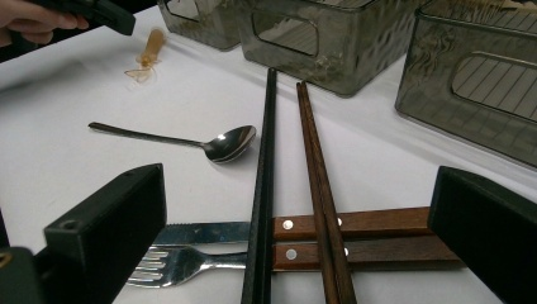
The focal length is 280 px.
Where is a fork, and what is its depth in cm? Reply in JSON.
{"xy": [157, 274], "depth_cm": 15.3}
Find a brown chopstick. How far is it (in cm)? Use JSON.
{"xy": [332, 252], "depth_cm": 14.0}
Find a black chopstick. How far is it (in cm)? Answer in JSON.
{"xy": [256, 285], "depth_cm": 13.5}
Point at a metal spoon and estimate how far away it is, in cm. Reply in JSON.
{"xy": [224, 148], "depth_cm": 21.0}
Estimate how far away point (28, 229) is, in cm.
19.5
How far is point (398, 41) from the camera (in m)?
0.26
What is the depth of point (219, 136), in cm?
22.5
